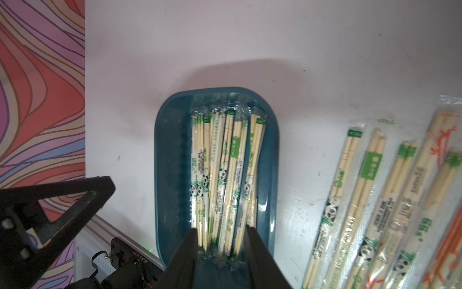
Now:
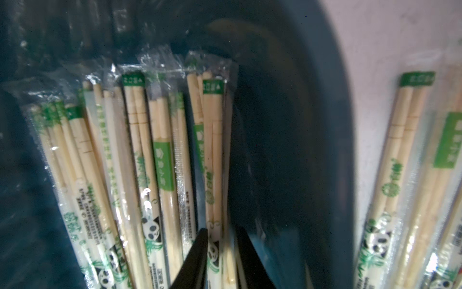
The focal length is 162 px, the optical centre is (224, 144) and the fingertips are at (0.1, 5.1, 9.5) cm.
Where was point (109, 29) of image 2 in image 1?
[227, 94]
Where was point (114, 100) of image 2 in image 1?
[222, 119]
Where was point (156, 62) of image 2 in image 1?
[241, 107]
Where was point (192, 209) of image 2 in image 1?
[241, 169]
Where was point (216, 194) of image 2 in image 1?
[253, 163]
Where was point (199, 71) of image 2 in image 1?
[256, 114]
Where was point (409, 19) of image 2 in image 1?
[354, 106]
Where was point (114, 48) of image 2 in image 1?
[227, 100]
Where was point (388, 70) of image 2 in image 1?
[342, 127]
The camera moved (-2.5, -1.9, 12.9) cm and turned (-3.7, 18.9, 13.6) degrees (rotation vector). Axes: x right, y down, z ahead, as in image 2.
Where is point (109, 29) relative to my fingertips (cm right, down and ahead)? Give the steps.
In image 1: (227, 94)
Lens distortion: small
Without the rotation = (227, 94) rotated by (3.7, -18.9, -13.6) degrees = (157, 86)
Disparity in y = 86 - 29 = 57 px
Pixels from centre = 86 - 144 = -58 px
Depth = (focal length * move down - pixels from centre * move ahead) / disparity = (162 * (-1.9) - (-58) * 12.9) / 57 = (-307.8 - (-748.2)) / 57 = 440.4 / 57 = 7.7 cm
Right of the camera ~ -5.5 cm
Down from the camera ~ -5.1 cm
From the fingertips = (right, down, depth) - fingertips = (-5.5, -5.1, 7.7) - (0.1, 5.1, 9.5) = (-5.6, -10.2, -1.8) cm
Would closing now pinch that exact spot? no
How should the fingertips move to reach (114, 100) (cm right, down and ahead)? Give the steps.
In image 1: (222, 119)
Lens distortion: small
Without the rotation = (222, 119) rotated by (3.7, -18.9, -13.6) degrees = (159, 114)
Disparity in x = 159 - 114 = 45 px
Pixels from centre = 159 - 224 = -65 px
Depth = (focal length * move right - pixels from centre * move ahead) / disparity = (162 * (-2.5) - (-65) * 12.9) / 45 = (-405 - (-838.5)) / 45 = 433.5 / 45 = 9.6 cm
Right of the camera ~ -6.6 cm
Down from the camera ~ -2.4 cm
From the fingertips = (right, down, depth) - fingertips = (-6.6, -2.4, 9.6) - (0.1, 5.1, 9.5) = (-6.7, -7.5, 0.1) cm
Would closing now pinch that exact spot? no
